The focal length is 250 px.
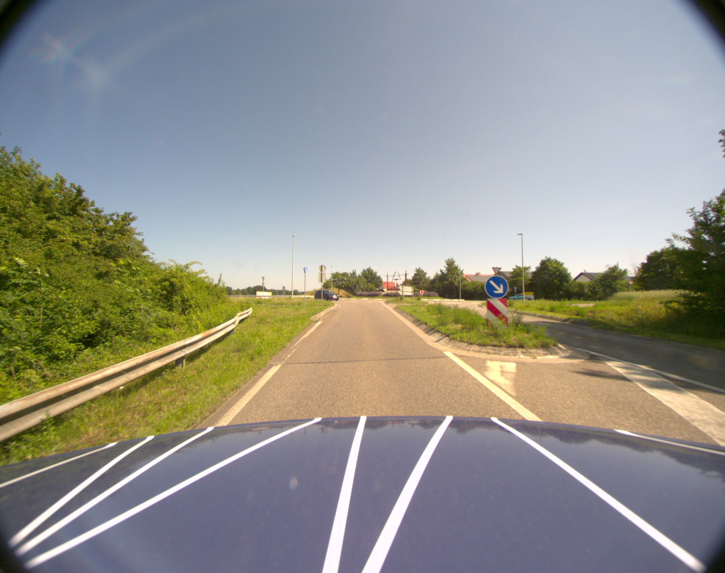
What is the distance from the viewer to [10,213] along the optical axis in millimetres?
7078

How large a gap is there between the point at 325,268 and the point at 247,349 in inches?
786

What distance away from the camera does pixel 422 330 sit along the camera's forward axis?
896 centimetres

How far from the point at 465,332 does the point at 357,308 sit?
45.4 ft

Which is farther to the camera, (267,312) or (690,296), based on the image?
(267,312)

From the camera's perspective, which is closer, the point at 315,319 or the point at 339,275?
the point at 315,319

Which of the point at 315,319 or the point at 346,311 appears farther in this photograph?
the point at 346,311

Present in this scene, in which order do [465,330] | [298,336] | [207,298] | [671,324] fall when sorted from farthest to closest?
[207,298], [671,324], [298,336], [465,330]

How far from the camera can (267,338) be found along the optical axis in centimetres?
809

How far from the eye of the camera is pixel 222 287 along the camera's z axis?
20302mm

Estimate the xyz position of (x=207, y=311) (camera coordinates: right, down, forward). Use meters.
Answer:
(-7.37, 1.03, 11.99)

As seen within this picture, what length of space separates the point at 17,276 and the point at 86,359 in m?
2.43

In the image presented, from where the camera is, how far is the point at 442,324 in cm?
813

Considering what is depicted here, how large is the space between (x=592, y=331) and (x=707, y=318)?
189 inches

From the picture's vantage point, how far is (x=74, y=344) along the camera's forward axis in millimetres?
5370

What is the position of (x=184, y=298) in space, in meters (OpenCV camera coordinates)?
(-9.17, 0.44, 12.98)

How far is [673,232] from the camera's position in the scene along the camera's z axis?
12212mm

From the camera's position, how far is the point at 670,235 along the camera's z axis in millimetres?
12125

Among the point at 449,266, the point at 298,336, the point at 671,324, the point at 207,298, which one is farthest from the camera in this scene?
the point at 449,266

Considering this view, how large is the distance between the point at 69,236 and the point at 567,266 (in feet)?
217

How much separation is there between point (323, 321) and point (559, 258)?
59.4 meters

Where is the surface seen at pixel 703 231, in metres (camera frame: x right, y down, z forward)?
(14.35, -2.43, 10.76)

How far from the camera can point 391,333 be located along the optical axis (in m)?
8.73
